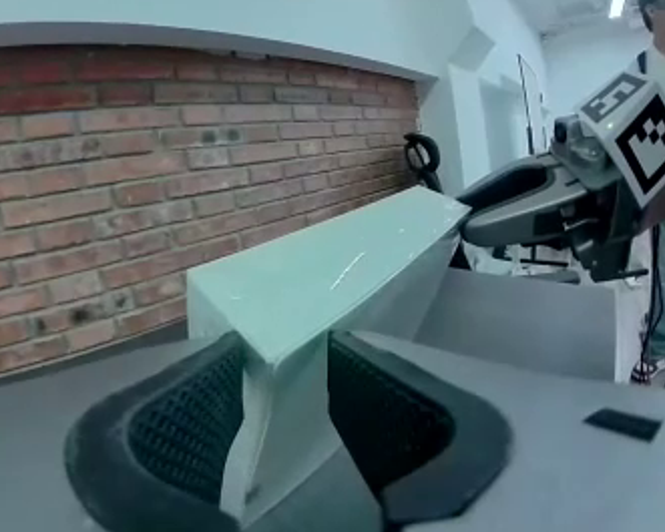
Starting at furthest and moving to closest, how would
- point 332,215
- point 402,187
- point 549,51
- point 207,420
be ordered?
point 549,51 → point 402,187 → point 332,215 → point 207,420

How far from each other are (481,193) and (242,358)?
261 millimetres

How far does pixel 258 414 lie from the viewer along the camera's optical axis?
116 millimetres

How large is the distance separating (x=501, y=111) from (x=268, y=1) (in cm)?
217.0

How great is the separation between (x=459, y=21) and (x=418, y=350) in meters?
1.573

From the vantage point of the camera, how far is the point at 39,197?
43.4 centimetres

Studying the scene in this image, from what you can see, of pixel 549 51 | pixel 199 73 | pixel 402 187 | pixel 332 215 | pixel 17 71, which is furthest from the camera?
pixel 549 51

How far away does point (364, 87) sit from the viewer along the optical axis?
3.511 ft

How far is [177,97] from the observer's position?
589mm

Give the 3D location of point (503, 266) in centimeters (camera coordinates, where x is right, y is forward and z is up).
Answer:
(71.7, 124.7, -2.5)

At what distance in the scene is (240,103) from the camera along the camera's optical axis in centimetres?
71.3

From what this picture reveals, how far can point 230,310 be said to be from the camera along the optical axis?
109 mm

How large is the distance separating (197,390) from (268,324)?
36mm

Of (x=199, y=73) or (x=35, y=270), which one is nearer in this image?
(x=35, y=270)

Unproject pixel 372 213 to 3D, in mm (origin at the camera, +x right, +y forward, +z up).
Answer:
(22, 165, 28)

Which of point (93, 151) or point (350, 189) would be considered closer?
point (93, 151)

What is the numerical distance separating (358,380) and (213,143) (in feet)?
2.462

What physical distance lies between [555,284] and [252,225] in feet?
2.595

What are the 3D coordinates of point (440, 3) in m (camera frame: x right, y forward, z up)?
(0.567, 1.057, 1.177)

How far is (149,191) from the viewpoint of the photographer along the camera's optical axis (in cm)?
60.0

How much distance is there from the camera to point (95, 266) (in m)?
0.549

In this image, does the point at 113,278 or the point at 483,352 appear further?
the point at 113,278

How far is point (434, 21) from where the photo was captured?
1118 mm
